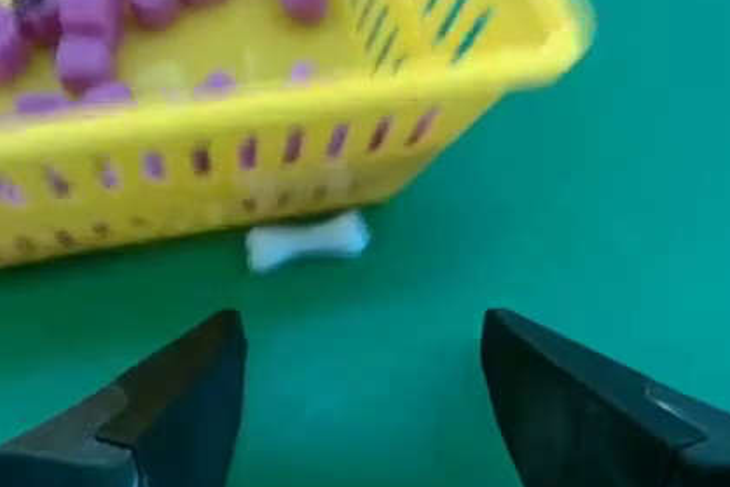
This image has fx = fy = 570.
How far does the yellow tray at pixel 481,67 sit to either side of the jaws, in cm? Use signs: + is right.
+1.5
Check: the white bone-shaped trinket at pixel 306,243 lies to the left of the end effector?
Yes
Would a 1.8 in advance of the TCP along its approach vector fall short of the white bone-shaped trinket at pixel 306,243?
No
